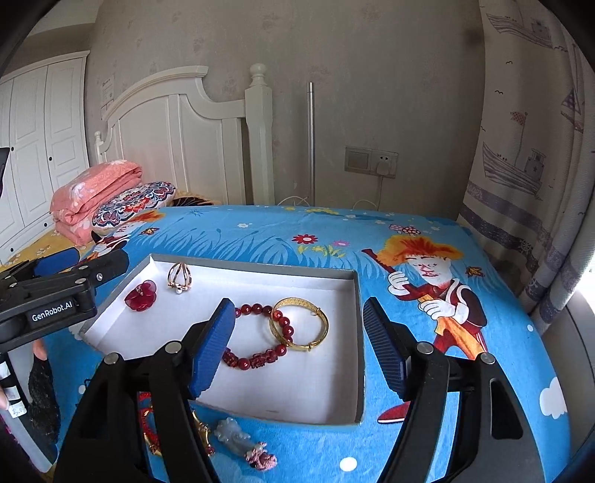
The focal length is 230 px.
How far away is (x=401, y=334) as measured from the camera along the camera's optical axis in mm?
80

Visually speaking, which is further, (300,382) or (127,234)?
(127,234)

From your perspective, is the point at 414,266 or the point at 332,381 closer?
the point at 332,381

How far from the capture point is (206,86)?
29.07 inches

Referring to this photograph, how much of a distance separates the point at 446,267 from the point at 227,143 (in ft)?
2.696

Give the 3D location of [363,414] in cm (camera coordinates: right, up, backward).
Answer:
(4.2, -11.2, -11.8)

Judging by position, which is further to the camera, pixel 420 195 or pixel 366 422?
pixel 420 195

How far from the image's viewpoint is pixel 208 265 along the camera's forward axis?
28.0 cm

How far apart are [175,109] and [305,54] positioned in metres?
0.608

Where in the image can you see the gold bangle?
(301,323)

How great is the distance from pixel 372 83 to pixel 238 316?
2.446 feet

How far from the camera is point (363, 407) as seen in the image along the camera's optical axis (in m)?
0.122

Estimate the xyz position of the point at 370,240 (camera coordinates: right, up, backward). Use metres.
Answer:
(0.120, 0.008, -0.376)

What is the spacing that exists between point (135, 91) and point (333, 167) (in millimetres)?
1123

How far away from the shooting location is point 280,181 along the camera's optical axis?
84.8 cm

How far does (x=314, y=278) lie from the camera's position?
0.264 meters

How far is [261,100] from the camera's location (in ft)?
2.123

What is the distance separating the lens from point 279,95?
26.95 inches
